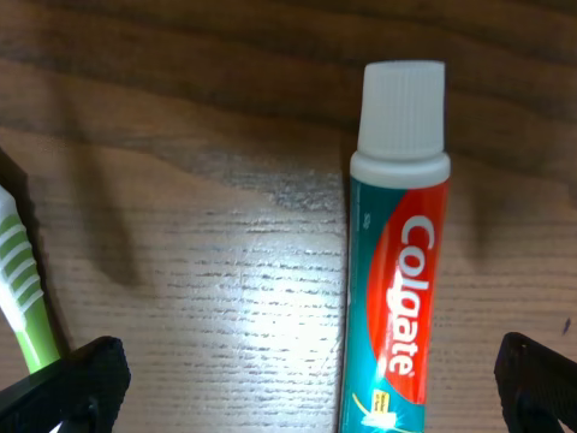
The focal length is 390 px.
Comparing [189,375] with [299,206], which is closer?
[299,206]

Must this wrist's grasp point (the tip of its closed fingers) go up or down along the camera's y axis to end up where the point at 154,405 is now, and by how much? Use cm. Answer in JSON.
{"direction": "down", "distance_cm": 2.8}

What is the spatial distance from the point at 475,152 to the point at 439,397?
3.36 inches

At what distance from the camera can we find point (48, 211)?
102mm

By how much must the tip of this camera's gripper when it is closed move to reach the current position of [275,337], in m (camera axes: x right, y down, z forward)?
(-0.006, 0.003, 0.024)

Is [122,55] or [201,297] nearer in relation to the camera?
[122,55]

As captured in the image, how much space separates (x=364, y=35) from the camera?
0.087m

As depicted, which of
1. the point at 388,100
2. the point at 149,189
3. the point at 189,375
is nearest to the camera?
the point at 388,100

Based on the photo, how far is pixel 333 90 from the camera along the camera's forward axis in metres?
0.091

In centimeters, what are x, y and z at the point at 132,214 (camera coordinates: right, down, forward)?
(-4.0, 0.0, 10.3)

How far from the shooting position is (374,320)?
95 millimetres

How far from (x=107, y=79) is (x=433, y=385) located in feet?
0.432

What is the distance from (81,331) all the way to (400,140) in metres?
0.105

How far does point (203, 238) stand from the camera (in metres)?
0.106

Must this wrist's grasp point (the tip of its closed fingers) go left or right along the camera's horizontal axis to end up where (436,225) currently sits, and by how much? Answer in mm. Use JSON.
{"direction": "right", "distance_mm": 30}

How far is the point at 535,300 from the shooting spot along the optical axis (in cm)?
11.6

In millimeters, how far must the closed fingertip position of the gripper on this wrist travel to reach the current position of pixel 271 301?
22

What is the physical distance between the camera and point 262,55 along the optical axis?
0.088 metres

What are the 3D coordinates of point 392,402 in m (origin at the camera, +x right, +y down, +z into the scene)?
(0.029, 0.052, 0.108)

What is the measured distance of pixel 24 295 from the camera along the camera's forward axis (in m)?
0.101

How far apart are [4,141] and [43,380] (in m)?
0.057

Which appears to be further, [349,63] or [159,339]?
[159,339]

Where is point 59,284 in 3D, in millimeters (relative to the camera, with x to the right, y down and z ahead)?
(-64, 19, 110)

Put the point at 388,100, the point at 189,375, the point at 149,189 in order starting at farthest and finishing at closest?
the point at 189,375 → the point at 149,189 → the point at 388,100

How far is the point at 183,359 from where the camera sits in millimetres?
122

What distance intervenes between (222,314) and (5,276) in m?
0.055

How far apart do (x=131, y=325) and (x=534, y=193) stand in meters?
0.120
